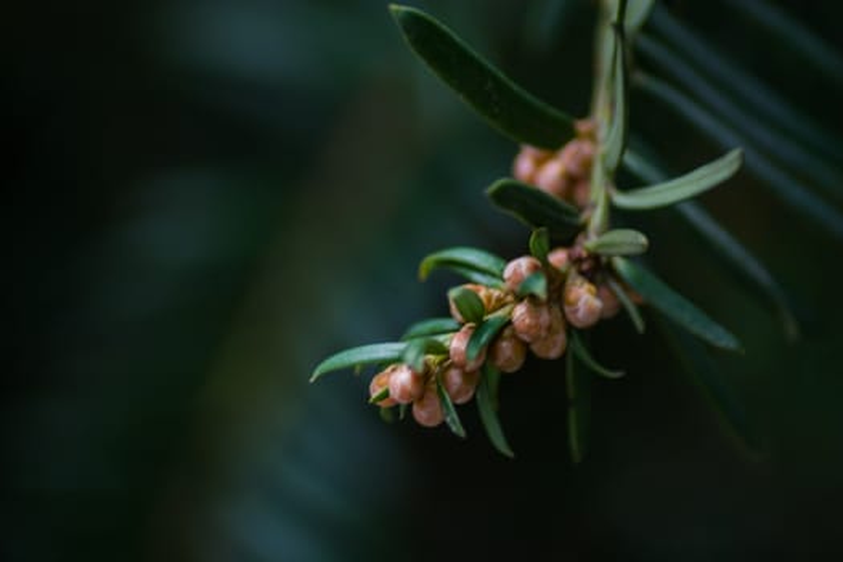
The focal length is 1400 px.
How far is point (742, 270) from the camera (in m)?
0.12
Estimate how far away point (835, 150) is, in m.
0.13
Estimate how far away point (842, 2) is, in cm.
15.4
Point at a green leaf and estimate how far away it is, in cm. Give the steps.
Pixel: (724, 246)
Edge pixels: (628, 151), (798, 334)
Apparent size = sqrt((798 - 628)^2 + (334 - 151)^2) = 250 px
True size: about 2.2 cm
Depth = focal length * true size / apparent size = 1400 * 2.2 / 250 = 12.3 cm
